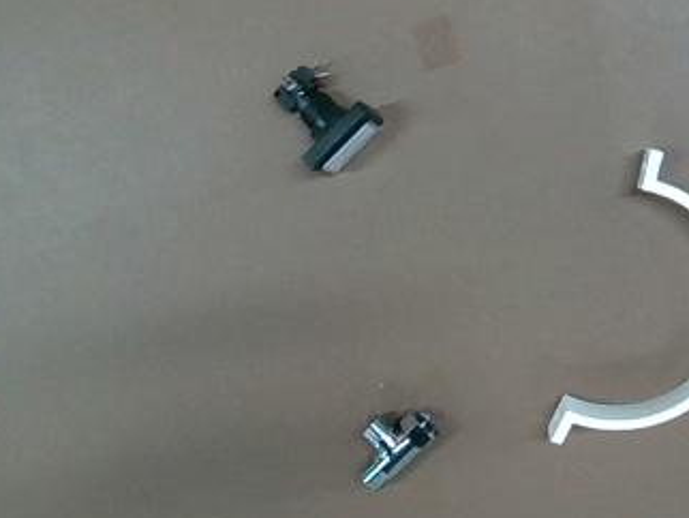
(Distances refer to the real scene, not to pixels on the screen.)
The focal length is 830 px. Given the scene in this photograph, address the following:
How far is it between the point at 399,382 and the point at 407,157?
0.15 metres

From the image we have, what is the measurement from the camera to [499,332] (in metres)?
0.53

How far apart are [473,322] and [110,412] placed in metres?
0.26

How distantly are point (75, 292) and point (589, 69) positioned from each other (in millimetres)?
369

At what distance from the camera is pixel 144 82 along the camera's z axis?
555 mm

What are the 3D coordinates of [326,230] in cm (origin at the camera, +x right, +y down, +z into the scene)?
(-1.0, -1.9, 54.5)

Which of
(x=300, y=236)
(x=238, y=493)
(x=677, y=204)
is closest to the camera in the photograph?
(x=677, y=204)

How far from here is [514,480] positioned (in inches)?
21.40

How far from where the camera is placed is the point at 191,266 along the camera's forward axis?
567mm

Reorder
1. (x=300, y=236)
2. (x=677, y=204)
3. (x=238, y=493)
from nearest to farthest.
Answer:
1. (x=677, y=204)
2. (x=300, y=236)
3. (x=238, y=493)

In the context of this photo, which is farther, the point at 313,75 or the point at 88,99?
the point at 88,99

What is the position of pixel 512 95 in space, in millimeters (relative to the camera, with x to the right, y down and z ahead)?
(105, -102, 508)

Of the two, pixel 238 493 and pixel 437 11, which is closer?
pixel 437 11

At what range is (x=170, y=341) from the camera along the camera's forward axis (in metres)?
0.58

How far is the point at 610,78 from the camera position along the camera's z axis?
0.49 meters

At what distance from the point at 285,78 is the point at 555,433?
0.931ft

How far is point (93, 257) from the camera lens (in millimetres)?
580

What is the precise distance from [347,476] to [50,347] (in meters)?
0.22

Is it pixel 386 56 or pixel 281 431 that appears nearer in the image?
pixel 386 56

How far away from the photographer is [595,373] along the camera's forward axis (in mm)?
522

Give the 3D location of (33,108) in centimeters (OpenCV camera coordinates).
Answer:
(-20.2, -9.9, 57.3)

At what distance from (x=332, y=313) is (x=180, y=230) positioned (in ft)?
0.38

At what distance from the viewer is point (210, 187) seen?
556 mm
